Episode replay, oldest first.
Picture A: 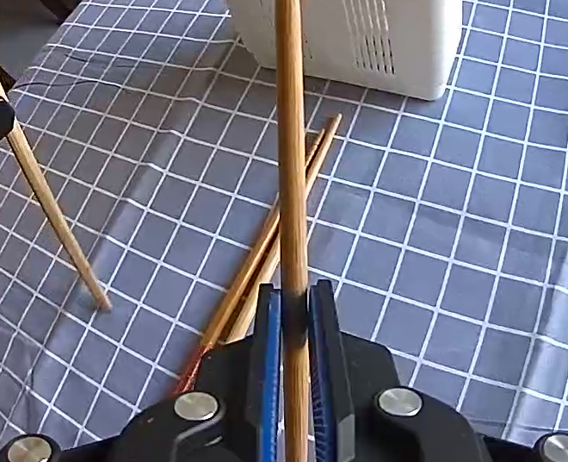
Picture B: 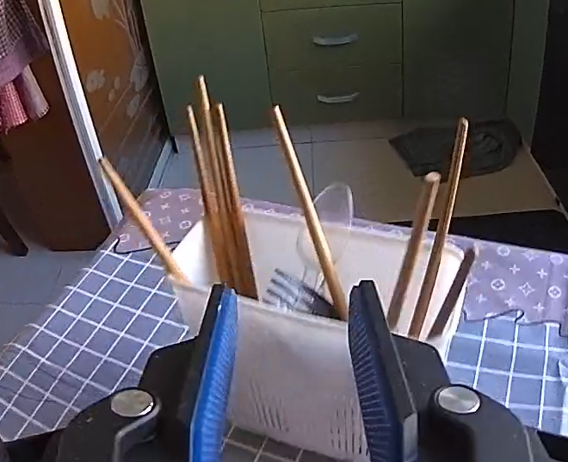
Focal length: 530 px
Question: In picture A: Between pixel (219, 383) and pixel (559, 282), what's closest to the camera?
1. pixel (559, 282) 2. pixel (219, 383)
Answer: 2

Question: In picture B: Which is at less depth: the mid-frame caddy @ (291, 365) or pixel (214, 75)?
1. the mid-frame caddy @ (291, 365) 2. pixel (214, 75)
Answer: 1

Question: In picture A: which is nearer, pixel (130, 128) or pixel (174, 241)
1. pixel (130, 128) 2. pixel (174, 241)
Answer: 2

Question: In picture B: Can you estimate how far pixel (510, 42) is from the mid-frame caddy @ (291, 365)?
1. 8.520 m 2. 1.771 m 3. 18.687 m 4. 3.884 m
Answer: 2

